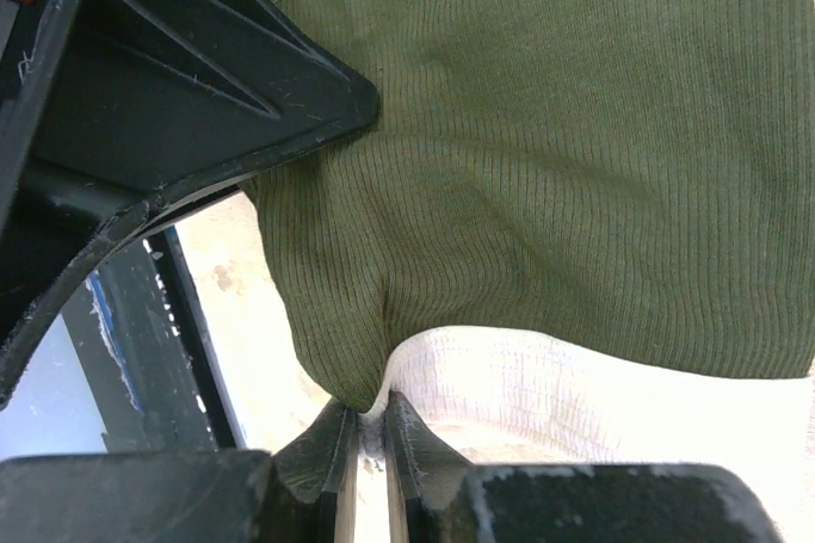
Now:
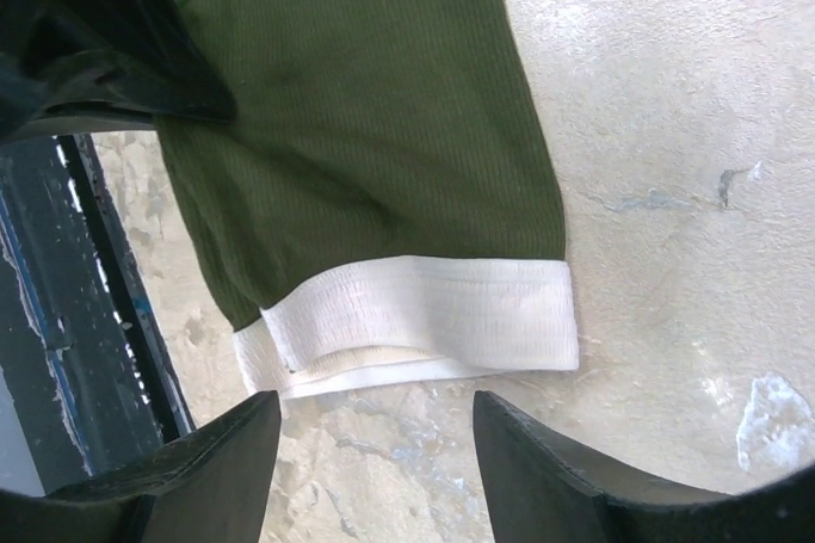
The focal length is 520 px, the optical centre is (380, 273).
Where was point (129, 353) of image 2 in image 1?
[159, 284]
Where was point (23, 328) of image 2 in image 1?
hidden
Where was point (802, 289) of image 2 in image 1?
out of view
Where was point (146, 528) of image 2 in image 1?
on the gripper
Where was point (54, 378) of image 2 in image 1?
[91, 291]
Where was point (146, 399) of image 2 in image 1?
[176, 331]
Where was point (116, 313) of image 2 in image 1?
[146, 241]
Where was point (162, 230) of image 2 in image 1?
hidden
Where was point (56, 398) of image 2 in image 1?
[94, 310]
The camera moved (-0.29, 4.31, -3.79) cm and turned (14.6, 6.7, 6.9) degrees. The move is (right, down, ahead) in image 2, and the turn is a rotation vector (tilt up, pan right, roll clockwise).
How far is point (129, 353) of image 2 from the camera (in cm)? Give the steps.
Match in image 1: (159, 284)
Lens distortion: small
Without the rotation = (159, 284) rotated by (-14.6, -6.7, -6.9) degrees = (82, 459)
Shift in y = 459 - 353 = 106 px
Pixels from centre = 459 - 273 = 186 px
Depth = (focal length * move down - pixels from centre * move ahead) / shift = (520 * 4.31 - 186 * (-3.79)) / 106 = (2241.2 - (-704.94)) / 106 = 2946.14 / 106 = 27.8 cm
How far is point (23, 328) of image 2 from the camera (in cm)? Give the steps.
Match in image 1: hidden, so can't triangulate
Depth ≈ 30.7 cm
